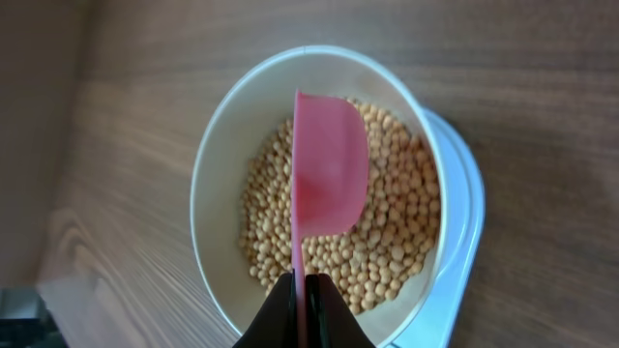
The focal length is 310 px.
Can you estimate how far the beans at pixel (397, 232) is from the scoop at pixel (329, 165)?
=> About 0.081m.
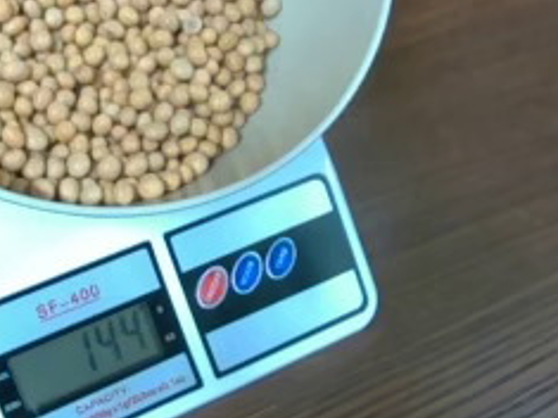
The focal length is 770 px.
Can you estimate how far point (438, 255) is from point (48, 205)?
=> About 0.201m.
